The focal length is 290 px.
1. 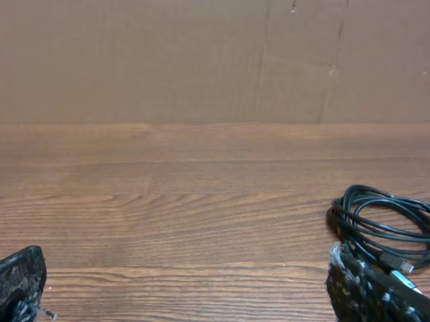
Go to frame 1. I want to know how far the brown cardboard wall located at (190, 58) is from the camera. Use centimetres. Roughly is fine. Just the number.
56
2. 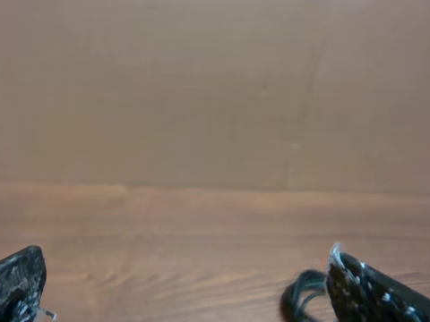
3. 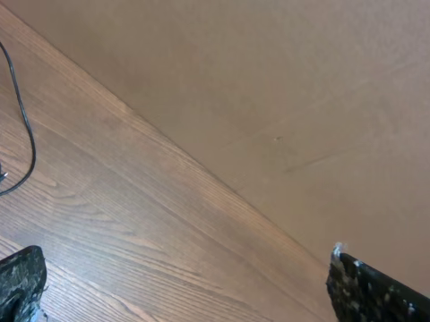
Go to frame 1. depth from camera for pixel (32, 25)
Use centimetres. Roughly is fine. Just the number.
50
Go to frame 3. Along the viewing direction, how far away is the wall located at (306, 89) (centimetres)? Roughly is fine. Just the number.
54
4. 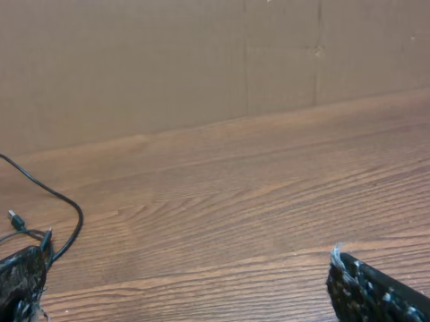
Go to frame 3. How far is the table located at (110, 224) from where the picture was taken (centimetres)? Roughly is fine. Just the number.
56
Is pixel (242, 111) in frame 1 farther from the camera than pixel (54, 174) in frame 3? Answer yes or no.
yes
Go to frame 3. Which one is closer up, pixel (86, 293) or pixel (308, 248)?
pixel (86, 293)
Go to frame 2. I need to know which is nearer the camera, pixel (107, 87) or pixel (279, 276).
pixel (279, 276)
